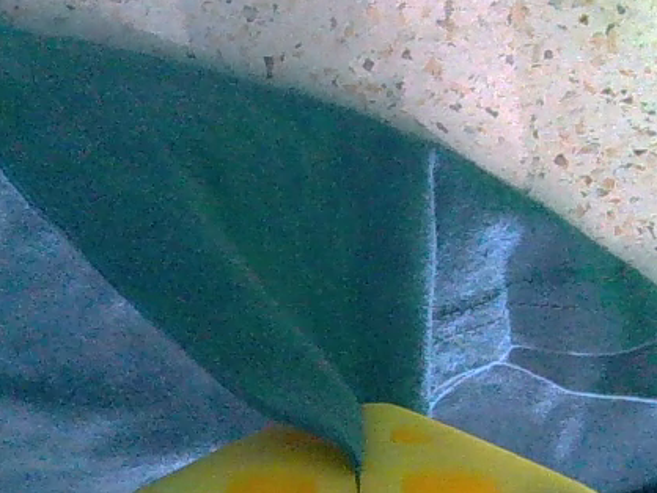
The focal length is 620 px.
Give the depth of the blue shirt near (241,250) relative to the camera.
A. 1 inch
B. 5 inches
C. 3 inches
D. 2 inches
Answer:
B
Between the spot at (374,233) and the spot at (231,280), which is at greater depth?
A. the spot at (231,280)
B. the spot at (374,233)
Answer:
B
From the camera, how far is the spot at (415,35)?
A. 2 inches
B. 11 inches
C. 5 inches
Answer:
C
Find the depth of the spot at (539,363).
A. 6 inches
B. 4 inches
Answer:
A
